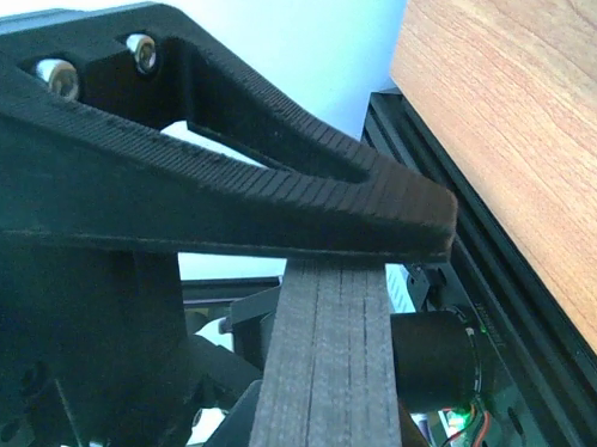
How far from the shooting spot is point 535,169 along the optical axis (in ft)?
0.784

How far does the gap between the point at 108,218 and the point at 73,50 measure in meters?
0.034

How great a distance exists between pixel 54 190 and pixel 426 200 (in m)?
0.057

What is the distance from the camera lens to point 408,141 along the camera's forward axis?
1.396 feet

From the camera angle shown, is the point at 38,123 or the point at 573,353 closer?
the point at 38,123

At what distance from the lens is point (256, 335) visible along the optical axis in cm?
26.2

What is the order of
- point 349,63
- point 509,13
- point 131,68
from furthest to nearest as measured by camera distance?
point 349,63
point 509,13
point 131,68

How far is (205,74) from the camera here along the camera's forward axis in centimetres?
10.0

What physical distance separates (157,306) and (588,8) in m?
0.220

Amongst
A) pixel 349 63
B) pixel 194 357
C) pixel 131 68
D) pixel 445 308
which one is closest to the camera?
pixel 131 68

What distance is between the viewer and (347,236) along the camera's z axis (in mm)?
73

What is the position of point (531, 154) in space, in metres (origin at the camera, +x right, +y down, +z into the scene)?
(0.123, -0.036, 0.242)

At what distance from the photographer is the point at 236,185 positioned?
6.9 centimetres

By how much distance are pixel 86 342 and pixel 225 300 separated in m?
0.561

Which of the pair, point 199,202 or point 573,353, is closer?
point 199,202

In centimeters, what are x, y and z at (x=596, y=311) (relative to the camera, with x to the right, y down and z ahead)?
(13.2, 3.9, 19.9)

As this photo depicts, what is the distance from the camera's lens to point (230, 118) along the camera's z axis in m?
0.099

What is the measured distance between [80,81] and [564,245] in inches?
8.54

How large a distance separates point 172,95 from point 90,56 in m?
0.021

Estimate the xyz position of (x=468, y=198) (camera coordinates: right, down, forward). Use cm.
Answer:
(11.5, -1.7, 31.4)

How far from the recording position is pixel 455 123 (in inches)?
12.60

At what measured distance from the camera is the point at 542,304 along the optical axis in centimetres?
24.5

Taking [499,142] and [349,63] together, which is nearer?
[499,142]
